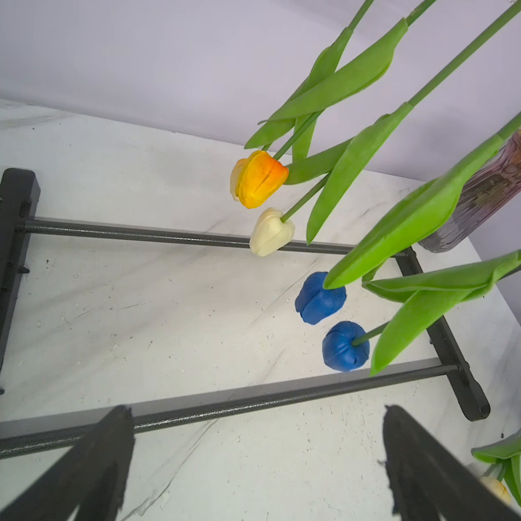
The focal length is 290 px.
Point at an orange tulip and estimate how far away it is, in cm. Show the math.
Location: (260, 179)
Edge pixels: (235, 164), (273, 193)
Size in the image = √((273 − 235)² + (193 − 164)²) = 48 px
True size ≈ 3.8 cm
Distance = focal length × true size / size in the image = 290 × 3.8 / 48 = 23.0 cm
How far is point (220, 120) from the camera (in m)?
0.493
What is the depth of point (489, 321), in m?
0.565
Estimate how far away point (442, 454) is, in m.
0.074
